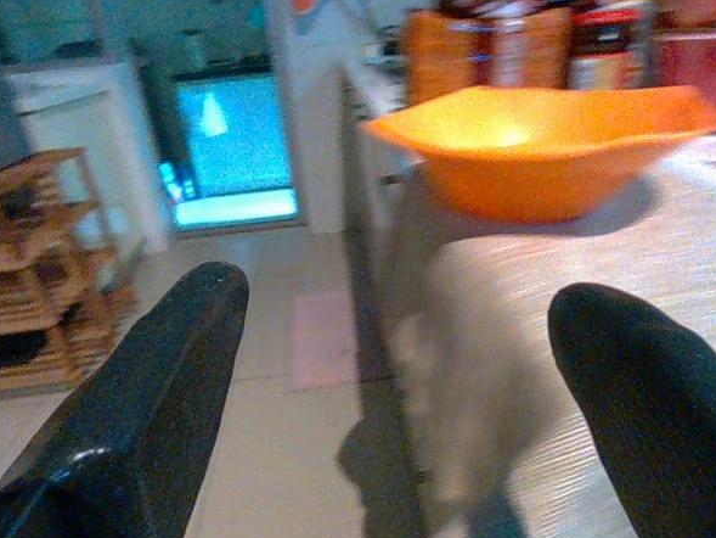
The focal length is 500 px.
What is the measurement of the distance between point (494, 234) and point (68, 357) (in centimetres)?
129.3

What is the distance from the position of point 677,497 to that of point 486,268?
0.187 m

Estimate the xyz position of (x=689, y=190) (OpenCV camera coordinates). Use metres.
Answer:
(0.210, -0.050, 0.305)

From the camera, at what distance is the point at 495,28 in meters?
0.488

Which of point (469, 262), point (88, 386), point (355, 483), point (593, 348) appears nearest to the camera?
point (88, 386)

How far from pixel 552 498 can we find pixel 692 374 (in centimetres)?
10.3

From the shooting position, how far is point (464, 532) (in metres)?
0.173

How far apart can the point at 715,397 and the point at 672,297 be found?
159 mm

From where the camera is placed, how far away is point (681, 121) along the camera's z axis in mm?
284

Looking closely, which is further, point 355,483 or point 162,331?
point 355,483

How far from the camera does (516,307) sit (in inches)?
8.42

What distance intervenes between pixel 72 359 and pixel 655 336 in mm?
1445

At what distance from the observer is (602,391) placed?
0.083 metres

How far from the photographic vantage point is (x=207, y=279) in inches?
3.59

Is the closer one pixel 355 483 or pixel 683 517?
pixel 683 517

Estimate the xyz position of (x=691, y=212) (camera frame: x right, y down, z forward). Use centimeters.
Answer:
(18.8, -3.2, 27.4)

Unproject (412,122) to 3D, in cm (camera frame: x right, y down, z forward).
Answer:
(3.7, -10.0, 33.3)

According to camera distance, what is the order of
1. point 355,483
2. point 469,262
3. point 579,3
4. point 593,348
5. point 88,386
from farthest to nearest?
point 355,483
point 579,3
point 469,262
point 593,348
point 88,386

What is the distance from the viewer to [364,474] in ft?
3.310

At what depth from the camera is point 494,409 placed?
0.204 m

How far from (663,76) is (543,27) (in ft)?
0.400

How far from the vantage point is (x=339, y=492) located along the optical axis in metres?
0.976

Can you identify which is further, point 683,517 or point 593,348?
point 593,348
